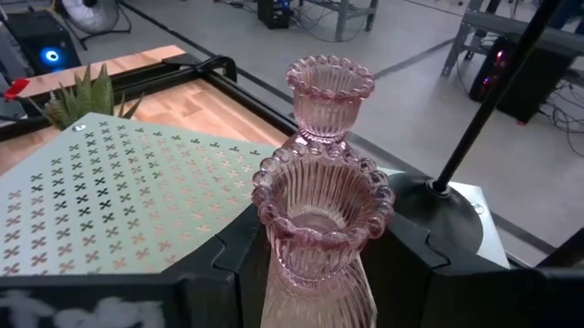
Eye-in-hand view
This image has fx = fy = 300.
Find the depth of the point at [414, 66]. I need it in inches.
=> 109.5
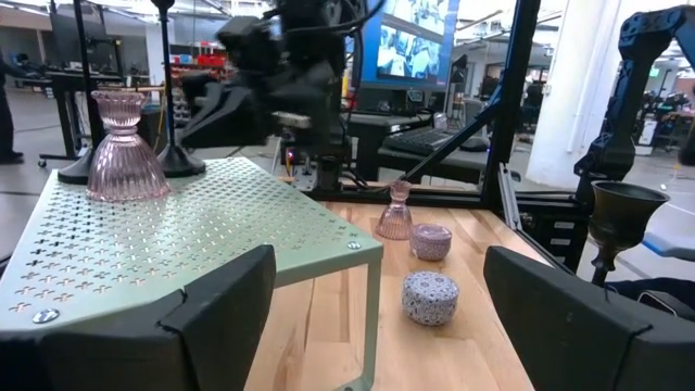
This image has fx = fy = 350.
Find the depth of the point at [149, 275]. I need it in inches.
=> 6.9
